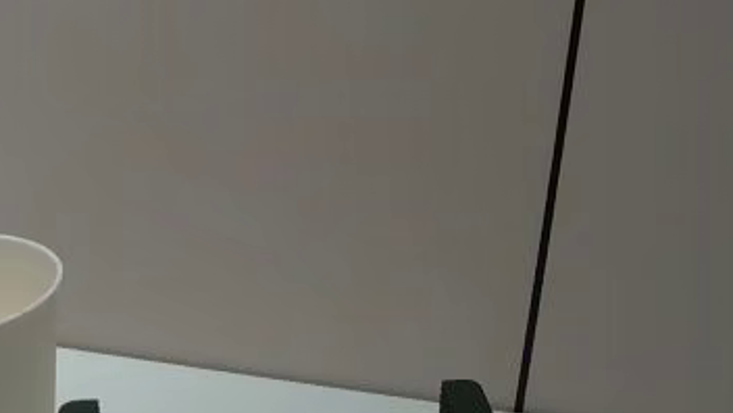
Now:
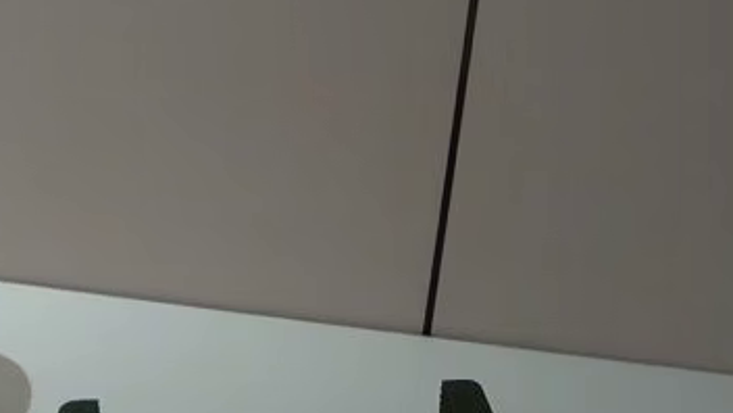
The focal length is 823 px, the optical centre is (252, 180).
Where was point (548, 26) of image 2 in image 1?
[646, 89]
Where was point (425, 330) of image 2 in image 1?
[517, 407]
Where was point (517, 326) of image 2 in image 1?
[619, 402]
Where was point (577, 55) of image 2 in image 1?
[678, 118]
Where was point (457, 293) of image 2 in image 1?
[553, 366]
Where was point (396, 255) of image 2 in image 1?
[488, 327]
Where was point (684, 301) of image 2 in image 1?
out of view
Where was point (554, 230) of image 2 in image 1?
[657, 300]
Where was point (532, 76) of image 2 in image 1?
[629, 141]
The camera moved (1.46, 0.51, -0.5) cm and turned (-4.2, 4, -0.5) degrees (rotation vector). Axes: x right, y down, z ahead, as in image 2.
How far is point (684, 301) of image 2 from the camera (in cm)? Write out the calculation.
In image 1: out of view, so can't triangulate
Estimated depth ≈ 42.2 cm
